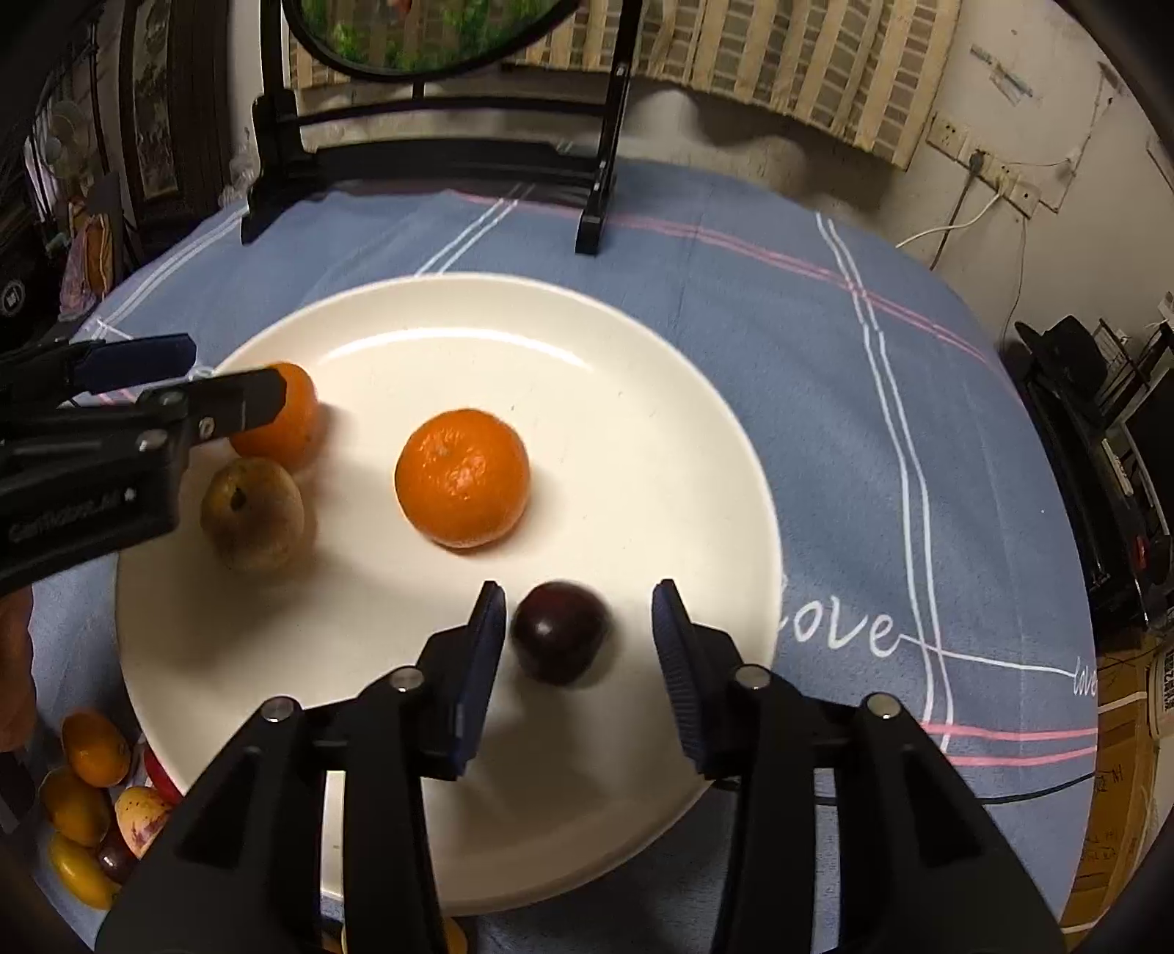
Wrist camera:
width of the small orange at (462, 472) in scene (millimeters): 45
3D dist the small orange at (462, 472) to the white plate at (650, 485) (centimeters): 8
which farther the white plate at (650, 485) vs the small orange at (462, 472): white plate
